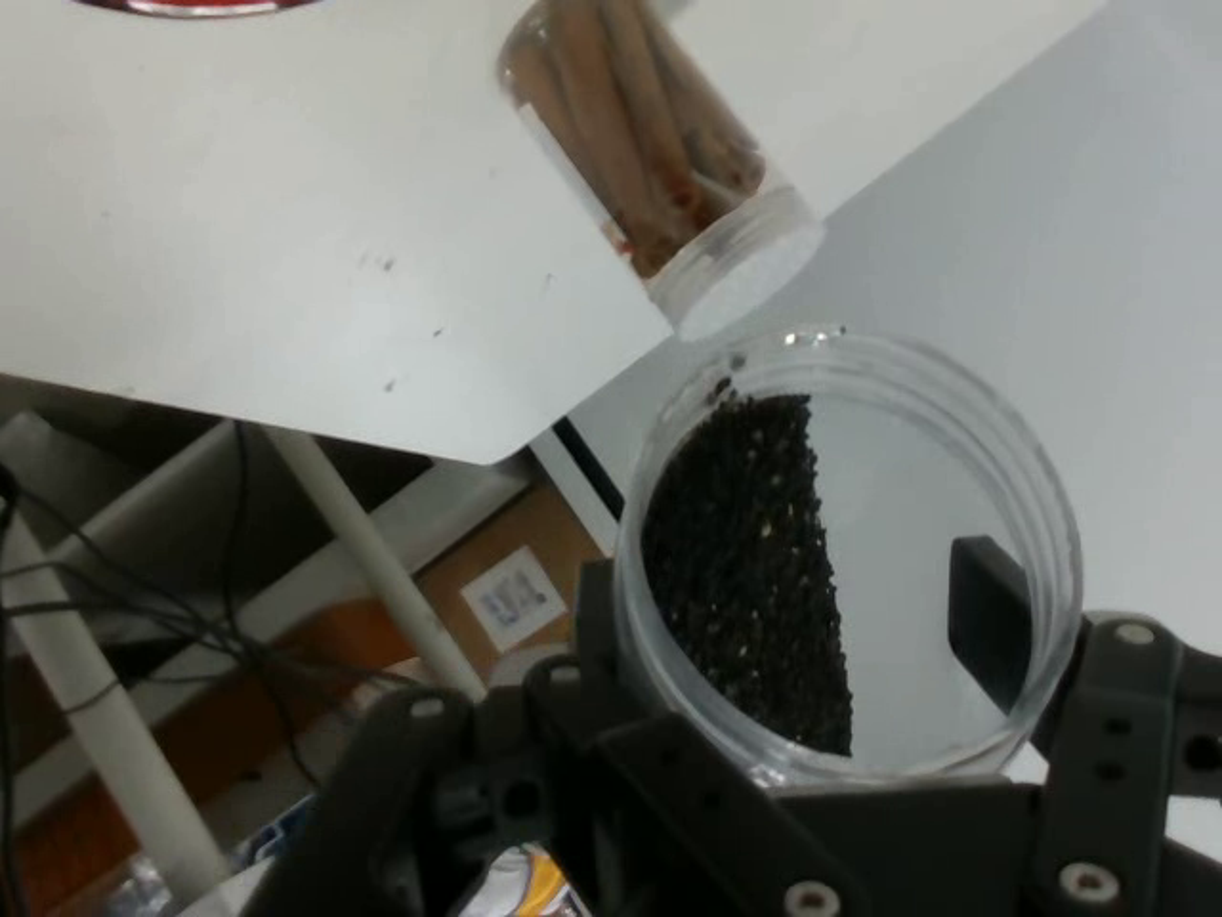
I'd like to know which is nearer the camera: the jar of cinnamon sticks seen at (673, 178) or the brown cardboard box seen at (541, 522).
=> The jar of cinnamon sticks
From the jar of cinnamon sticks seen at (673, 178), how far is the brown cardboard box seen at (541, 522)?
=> 1063 millimetres
